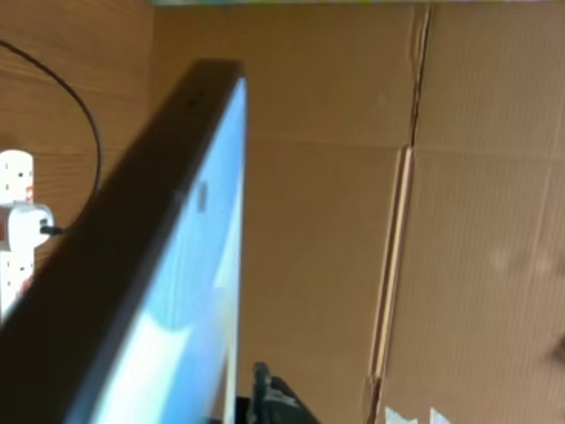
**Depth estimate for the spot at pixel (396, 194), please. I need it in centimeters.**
About 83.0 cm.

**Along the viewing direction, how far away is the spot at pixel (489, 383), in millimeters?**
About 843 mm.

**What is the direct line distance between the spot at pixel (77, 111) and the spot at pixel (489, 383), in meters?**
About 0.754 m.

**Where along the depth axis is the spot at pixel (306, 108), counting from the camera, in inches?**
About 33.0 in.

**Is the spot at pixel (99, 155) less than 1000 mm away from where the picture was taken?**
Yes.

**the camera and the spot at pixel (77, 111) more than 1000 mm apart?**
No.

